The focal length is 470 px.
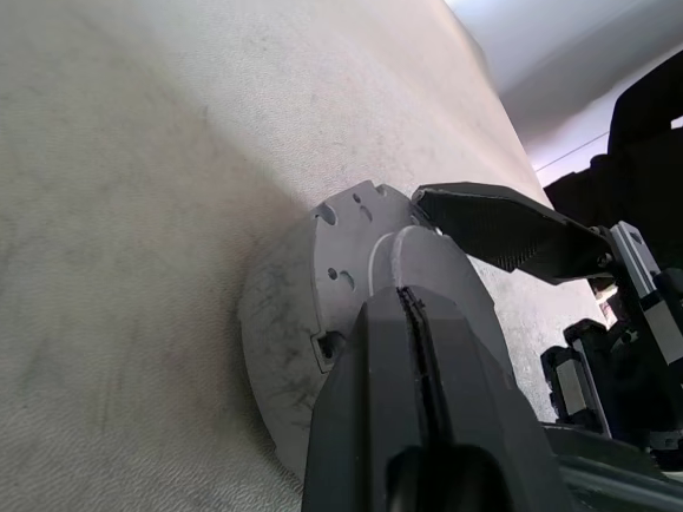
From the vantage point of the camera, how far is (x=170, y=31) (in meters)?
0.155

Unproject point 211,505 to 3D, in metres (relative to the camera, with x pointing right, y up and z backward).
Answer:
(-0.026, -0.051, -0.093)

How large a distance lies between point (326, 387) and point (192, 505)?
0.146 ft

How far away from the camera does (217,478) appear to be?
97 mm

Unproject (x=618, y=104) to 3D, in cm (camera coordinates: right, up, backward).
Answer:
(51.0, 28.0, -84.6)

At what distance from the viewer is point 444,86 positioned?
0.435 m

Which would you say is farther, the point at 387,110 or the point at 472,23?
the point at 472,23

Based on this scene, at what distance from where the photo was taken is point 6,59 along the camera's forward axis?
0.345 ft

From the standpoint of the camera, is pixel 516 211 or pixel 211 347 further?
pixel 516 211

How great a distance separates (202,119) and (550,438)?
129 millimetres

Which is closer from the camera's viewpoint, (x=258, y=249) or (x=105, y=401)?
(x=105, y=401)

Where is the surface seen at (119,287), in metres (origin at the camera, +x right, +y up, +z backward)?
(-0.048, -0.007, -0.100)

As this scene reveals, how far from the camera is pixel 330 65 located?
24.3cm

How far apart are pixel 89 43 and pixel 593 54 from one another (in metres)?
0.907

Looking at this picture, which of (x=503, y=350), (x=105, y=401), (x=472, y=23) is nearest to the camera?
(x=105, y=401)

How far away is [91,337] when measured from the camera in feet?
0.299

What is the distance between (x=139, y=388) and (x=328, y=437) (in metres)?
0.050

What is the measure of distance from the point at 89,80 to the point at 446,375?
0.115m

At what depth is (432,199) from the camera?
157 millimetres

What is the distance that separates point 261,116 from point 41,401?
0.122 meters

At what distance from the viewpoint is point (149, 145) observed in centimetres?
12.5

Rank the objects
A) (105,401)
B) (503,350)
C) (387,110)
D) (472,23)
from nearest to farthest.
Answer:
(105,401) < (503,350) < (387,110) < (472,23)

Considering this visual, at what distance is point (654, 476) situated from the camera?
0.300 feet
